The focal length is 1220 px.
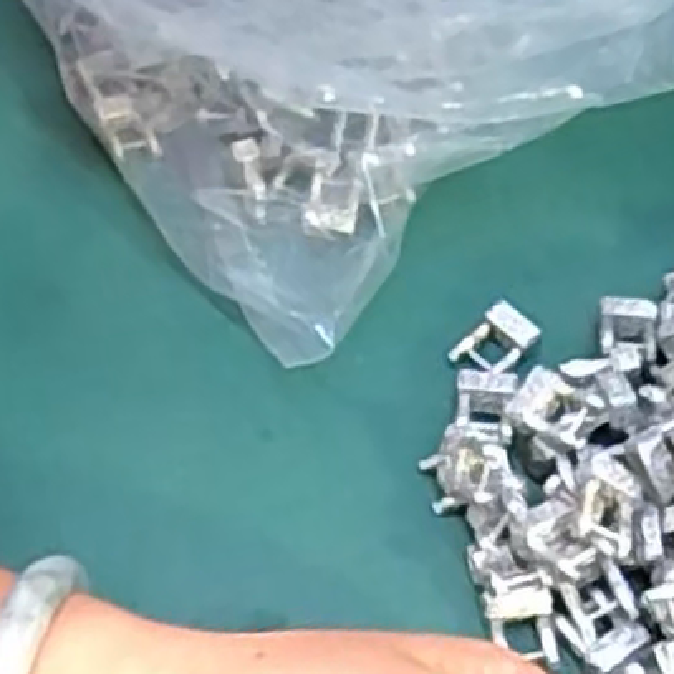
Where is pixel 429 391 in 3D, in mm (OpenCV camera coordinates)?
(26, 15, 346)

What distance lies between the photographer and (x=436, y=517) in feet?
1.07

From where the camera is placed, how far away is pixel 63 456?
1.109 ft

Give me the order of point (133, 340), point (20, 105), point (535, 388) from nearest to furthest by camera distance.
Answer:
point (535, 388), point (133, 340), point (20, 105)

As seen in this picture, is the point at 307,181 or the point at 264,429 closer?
the point at 264,429

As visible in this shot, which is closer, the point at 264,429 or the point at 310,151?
the point at 264,429

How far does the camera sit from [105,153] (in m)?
0.39

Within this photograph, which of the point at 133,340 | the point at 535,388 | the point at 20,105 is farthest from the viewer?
the point at 20,105

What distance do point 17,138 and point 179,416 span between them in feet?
0.39

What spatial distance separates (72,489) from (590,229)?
0.568 ft

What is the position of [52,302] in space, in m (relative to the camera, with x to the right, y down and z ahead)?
(-0.085, -0.010, 0.365)

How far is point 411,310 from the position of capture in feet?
1.18

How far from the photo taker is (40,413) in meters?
0.35

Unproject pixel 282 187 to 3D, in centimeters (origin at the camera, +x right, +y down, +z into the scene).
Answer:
(-1.7, -4.6, 37.5)

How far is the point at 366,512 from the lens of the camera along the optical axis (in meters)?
0.33

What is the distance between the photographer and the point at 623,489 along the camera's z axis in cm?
30.7

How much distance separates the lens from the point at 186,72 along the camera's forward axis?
37.3 cm

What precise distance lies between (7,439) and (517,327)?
0.481ft

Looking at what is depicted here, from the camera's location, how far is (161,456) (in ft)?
1.11

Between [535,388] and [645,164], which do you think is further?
[645,164]

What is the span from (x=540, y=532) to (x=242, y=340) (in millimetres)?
105

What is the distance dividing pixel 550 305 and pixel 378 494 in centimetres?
8.2

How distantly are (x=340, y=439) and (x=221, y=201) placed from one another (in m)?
0.07
